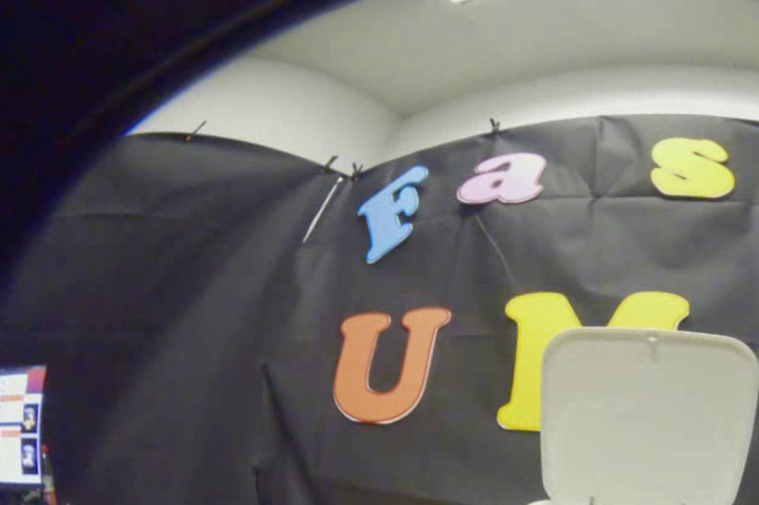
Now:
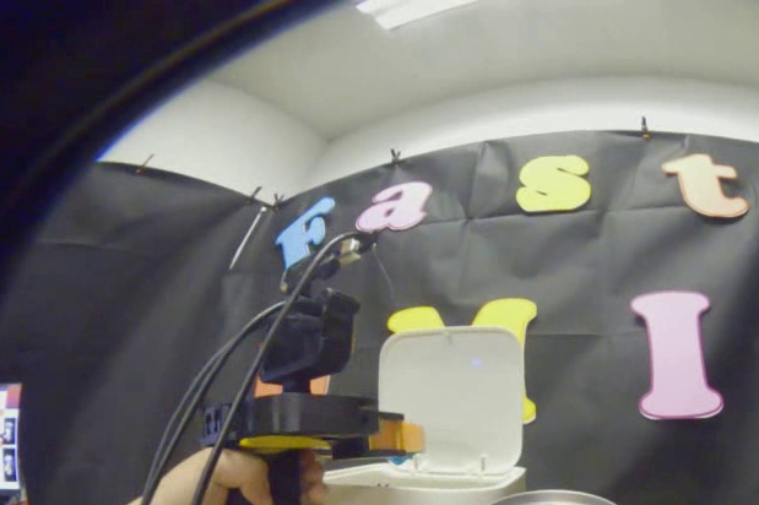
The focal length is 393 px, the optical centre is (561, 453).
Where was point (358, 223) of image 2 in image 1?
[460, 194]
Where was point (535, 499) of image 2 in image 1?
moved
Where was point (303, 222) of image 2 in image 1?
[391, 192]
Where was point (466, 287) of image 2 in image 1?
[601, 273]
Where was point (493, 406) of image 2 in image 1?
[706, 437]
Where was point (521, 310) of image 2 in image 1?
[671, 307]
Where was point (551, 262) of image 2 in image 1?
[696, 254]
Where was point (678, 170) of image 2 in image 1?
out of view
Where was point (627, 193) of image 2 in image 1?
out of view
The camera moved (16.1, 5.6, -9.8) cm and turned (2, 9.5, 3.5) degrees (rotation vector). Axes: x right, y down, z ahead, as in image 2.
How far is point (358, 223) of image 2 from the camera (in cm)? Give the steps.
In image 1: (460, 194)
Lens distortion: too large to triangulate
Estimated depth ≈ 83.9 cm
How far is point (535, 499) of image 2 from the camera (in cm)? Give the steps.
In image 1: it moved, so can't triangulate
Estimated depth ≈ 13.7 cm
